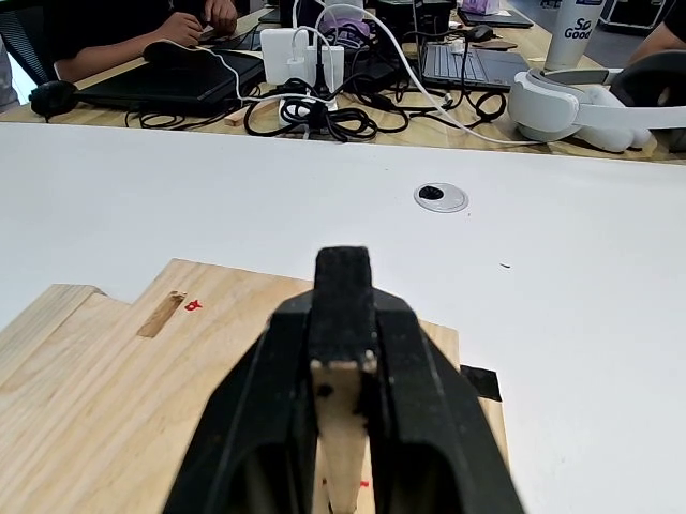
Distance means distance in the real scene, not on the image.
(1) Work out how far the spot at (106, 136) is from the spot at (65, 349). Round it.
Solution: 16 inches
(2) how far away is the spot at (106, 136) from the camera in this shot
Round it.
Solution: 18 inches
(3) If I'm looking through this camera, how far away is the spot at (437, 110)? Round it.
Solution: 22 inches
